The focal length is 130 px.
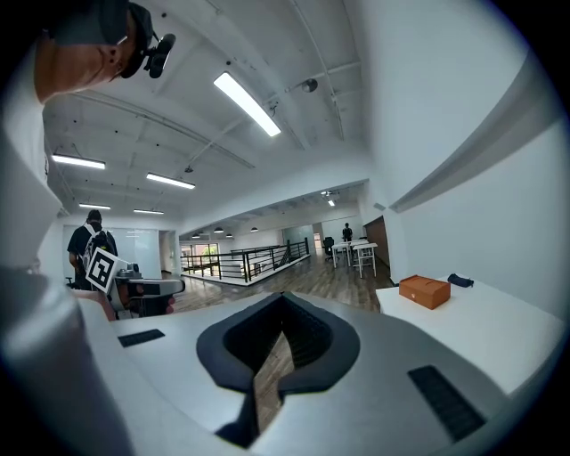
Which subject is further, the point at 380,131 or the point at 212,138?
the point at 212,138

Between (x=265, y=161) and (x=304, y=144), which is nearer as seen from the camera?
(x=304, y=144)

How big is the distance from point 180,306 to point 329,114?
4947 millimetres

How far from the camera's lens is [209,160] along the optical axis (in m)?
3.064

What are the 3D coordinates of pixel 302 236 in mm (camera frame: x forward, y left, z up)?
(5475, -806, -443)

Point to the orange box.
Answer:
(424,291)

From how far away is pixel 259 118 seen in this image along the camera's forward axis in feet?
5.114

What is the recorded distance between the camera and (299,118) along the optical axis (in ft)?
6.561

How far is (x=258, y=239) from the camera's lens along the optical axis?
4.953 metres

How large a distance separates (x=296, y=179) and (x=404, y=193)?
7.309ft

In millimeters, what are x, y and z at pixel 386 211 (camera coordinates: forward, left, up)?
(2158, -1941, 267)

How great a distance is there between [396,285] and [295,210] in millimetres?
3834

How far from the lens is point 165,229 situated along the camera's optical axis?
4636 mm

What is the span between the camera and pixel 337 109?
5.634 ft

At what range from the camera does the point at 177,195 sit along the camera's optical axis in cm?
455.0

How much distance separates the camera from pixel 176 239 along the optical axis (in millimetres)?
4833

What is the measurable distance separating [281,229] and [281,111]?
12.213 feet

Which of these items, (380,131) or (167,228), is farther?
(167,228)
